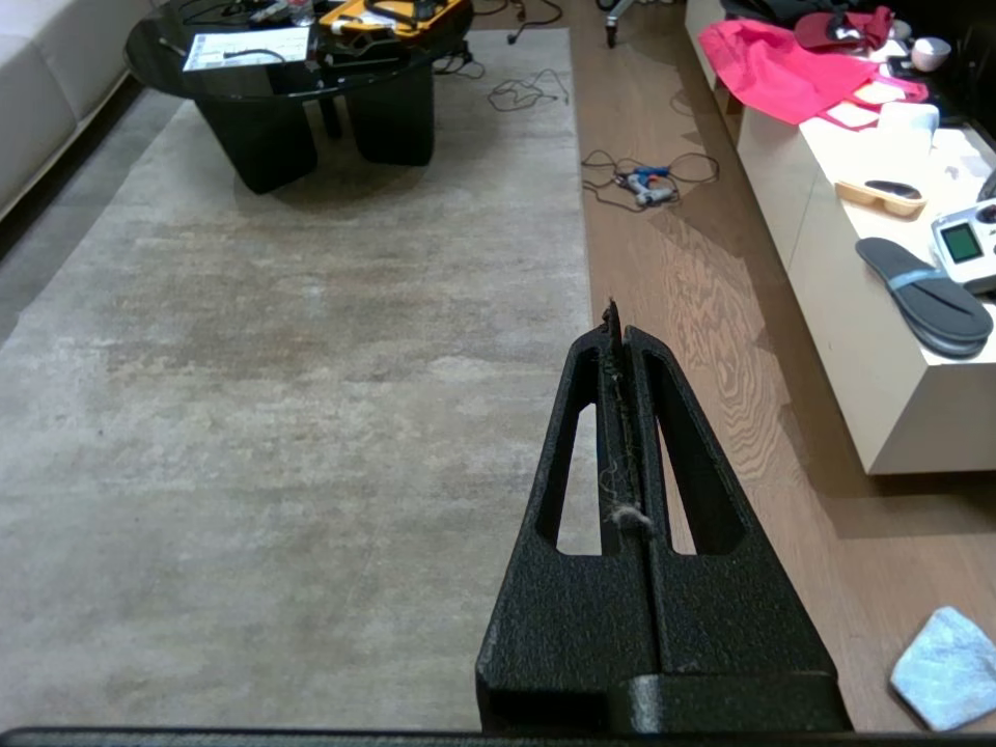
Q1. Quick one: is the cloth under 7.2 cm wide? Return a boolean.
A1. False

